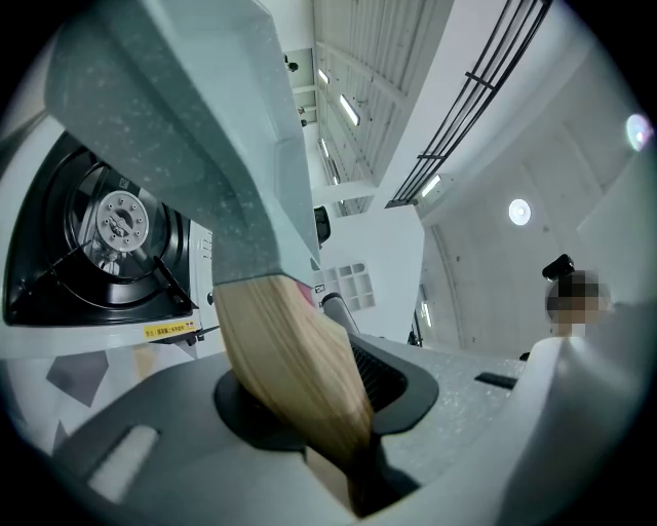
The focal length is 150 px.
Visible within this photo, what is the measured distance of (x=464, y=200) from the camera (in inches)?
129.91

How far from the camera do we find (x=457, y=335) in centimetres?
436.7

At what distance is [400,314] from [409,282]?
73.7 centimetres

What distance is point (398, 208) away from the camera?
3465 mm

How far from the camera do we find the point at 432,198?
415.5cm

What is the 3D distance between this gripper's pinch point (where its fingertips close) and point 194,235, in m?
0.276

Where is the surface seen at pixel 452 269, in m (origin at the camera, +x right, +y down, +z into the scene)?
(4.342, 0.325, 4.549)

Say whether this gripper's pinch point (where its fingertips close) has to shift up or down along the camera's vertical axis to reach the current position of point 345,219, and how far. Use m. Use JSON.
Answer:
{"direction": "up", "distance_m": 0.976}

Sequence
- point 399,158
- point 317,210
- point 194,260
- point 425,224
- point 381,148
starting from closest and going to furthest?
point 194,260, point 317,210, point 399,158, point 381,148, point 425,224

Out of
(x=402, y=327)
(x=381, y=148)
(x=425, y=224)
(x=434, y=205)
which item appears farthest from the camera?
(x=425, y=224)

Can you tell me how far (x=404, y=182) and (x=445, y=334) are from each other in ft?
19.497

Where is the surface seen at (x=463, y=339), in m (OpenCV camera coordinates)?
(4.831, 2.815, 4.103)

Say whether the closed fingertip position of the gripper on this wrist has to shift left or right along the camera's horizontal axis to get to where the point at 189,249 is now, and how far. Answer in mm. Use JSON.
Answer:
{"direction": "left", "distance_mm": 228}

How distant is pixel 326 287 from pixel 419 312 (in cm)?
508.3

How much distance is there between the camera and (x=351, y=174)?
13.161 feet

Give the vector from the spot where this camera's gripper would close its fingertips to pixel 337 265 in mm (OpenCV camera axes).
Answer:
(195, 53, 3042)

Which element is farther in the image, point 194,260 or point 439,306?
point 439,306

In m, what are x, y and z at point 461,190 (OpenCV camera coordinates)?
(3.316, -1.728, 2.941)

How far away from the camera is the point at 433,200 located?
406.8 cm

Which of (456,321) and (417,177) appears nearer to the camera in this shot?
(417,177)

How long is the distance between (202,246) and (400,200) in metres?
4.157

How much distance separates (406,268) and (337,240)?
1643 mm

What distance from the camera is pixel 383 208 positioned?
3390 mm

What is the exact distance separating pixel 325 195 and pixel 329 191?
0.098 meters

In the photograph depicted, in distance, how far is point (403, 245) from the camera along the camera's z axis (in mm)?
3315

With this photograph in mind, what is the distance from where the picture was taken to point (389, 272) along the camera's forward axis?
316.3 centimetres
